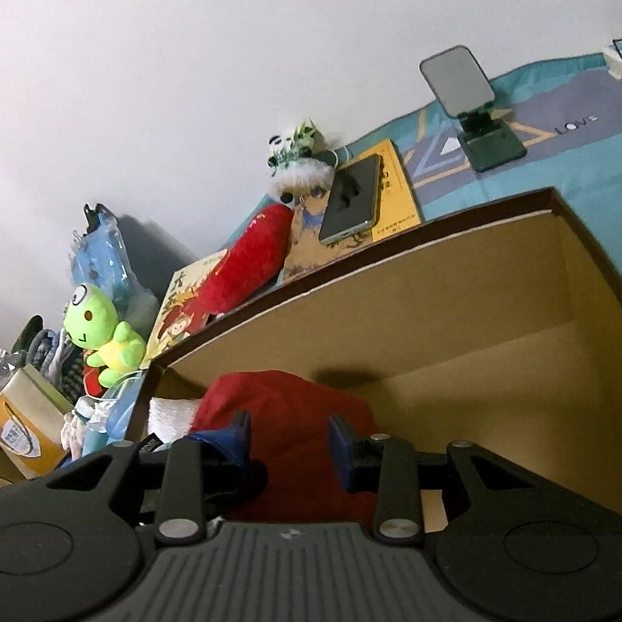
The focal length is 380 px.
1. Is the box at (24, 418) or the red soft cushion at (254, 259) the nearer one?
The red soft cushion is nearer.
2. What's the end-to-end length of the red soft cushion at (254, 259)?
I'd put the red soft cushion at (254, 259) at 185 mm.
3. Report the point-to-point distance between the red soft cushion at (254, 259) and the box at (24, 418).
The distance is about 554 mm.
